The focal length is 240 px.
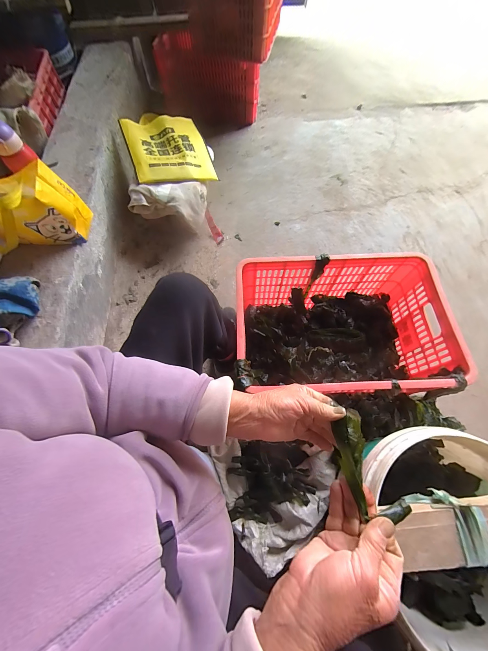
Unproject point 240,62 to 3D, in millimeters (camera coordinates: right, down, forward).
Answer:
(-16, -1267, 1155)

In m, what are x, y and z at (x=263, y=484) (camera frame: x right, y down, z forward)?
(0.049, 0.398, 0.597)

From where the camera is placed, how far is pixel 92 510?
0.540 feet

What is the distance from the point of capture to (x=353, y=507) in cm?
26.5

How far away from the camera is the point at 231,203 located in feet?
3.779

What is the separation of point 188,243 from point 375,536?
1036 millimetres

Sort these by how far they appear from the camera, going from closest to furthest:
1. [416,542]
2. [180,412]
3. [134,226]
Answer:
[180,412]
[416,542]
[134,226]

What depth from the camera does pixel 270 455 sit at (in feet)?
1.972

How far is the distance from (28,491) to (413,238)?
1319 millimetres

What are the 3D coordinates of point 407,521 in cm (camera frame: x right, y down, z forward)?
(22.3, 26.8, 32.6)

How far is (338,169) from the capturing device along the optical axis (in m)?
1.219

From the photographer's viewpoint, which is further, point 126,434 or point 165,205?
point 165,205

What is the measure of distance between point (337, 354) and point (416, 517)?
42.8cm

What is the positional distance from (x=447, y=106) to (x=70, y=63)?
2071 mm

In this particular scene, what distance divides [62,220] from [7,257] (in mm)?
196

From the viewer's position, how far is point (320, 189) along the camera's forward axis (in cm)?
115.4

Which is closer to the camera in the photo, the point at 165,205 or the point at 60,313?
the point at 60,313

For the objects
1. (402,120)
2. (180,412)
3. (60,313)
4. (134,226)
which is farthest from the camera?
(402,120)

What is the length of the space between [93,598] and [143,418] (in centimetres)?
15.7

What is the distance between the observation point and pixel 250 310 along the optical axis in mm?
826

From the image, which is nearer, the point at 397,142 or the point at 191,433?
the point at 191,433

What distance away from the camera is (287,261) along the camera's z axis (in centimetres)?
65.5

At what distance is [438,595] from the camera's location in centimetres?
40.1
